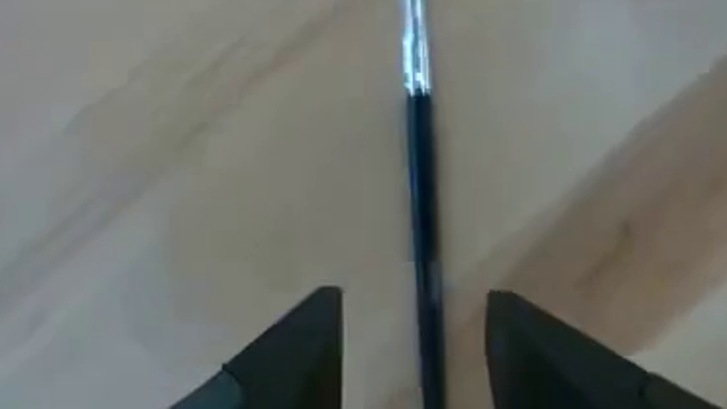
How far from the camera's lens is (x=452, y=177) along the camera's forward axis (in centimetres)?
15.1

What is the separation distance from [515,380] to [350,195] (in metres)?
0.071

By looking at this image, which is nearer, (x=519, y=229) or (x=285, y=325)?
(x=285, y=325)

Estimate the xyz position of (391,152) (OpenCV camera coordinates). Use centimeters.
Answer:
(0.7, -1.2, 15.0)

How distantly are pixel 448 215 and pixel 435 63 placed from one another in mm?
36

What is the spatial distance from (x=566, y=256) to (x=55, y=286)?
0.123m

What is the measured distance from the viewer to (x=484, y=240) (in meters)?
0.152

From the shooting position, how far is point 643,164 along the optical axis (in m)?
0.151

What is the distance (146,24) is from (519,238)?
10.1 cm

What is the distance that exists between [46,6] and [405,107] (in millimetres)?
86

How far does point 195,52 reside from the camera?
0.148 m

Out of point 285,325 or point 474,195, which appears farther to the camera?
point 474,195

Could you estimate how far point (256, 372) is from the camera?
0.072 metres

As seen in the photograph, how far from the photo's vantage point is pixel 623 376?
7.3 centimetres

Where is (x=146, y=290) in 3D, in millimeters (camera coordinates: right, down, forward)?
(-52, 21, 153)

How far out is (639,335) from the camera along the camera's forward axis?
0.507 ft

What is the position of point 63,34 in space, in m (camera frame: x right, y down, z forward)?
(-0.069, -0.039, 0.148)

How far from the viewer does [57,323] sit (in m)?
0.154

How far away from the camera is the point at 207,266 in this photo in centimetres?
15.3

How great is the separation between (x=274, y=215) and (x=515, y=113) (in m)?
0.062
